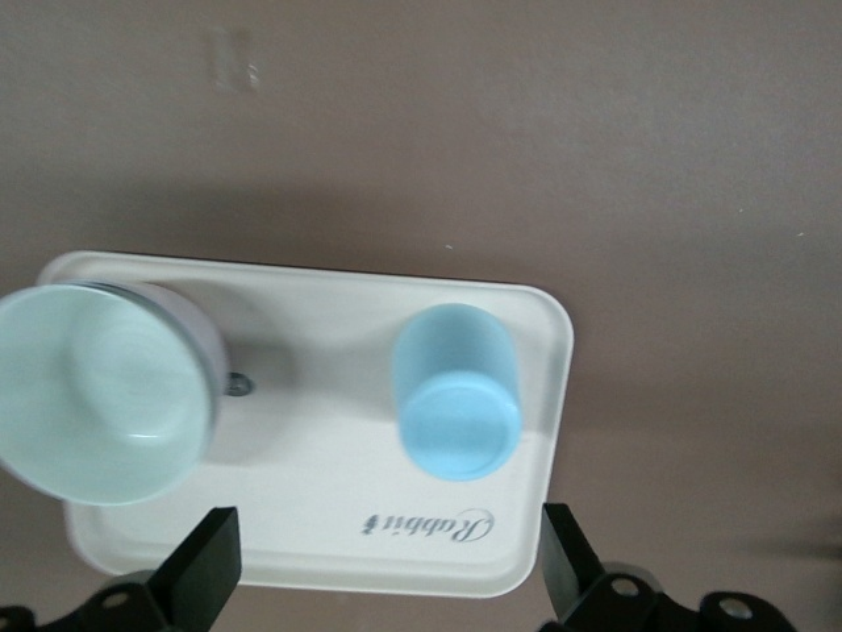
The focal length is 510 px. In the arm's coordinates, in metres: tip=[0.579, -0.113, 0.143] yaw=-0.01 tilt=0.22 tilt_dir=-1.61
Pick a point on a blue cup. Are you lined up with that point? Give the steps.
Blue cup: pixel (454, 362)
Where the gripper would land: (403, 412)
Error right in the image ≈ 0.024 m
Error up in the image ≈ 0.017 m
Image right, in the arm's axes = (cos(yaw), sin(yaw)) = (cos(-0.01), sin(-0.01)) = (1.000, -0.010)
Image up, in the arm's axes = (-sin(yaw), cos(yaw)) = (0.010, 1.000)
Move = error right × image right + error up × image up = 0.024 × (1.000, -0.010) + 0.017 × (0.010, 1.000) = (0.024, 0.017) m
Target = tip + move = (0.579, -0.113) + (0.024, 0.017) = (0.603, -0.096) m
Length of the move = √(0.024² + 0.017²) = 0.029 m
Lined up (within 0.02 m)? 0.029 ≥ 0.02, so no
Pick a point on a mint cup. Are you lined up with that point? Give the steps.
Mint cup: pixel (115, 368)
Where the gripper would land: (403, 412)
Error right in the image ≈ -0.171 m
Error up in the image ≈ -0.003 m
Image right, in the arm's axes = (cos(yaw), sin(yaw)) = (cos(-0.01), sin(-0.01)) = (1.000, -0.010)
Image up, in the arm's axes = (-sin(yaw), cos(yaw)) = (0.010, 1.000)
Move = error right × image right + error up × image up = -0.171 × (1.000, -0.010) + (-0.003) × (0.010, 1.000) = (-0.171, -0.001) m
Target = tip + move = (0.579, -0.113) + (-0.171, -0.001) = (0.408, -0.114) m
Length of the move = √((-0.171)² + (-0.001)²) = 0.171 m
Lined up (within 0.02 m)? 0.171 ≥ 0.02, so no
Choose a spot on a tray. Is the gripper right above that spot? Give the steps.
Tray: pixel (340, 514)
Where the gripper would land: (403, 412)
Error right in the image ≈ -0.050 m
Error up in the image ≈ -0.119 m
Image right, in the arm's axes = (cos(yaw), sin(yaw)) = (cos(-0.01), sin(-0.01)) = (1.000, -0.010)
Image up, in the arm's axes = (-sin(yaw), cos(yaw)) = (0.010, 1.000)
Move = error right × image right + error up × image up = -0.050 × (1.000, -0.010) + (-0.119) × (0.010, 1.000) = (-0.051, -0.118) m
Target = tip + move = (0.579, -0.113) + (-0.051, -0.118) = (0.528, -0.231) m
Length of the move = √((-0.051)² + (-0.118)²) = 0.129 m
Lined up (within 0.02 m)? 0.129 ≥ 0.02, so no
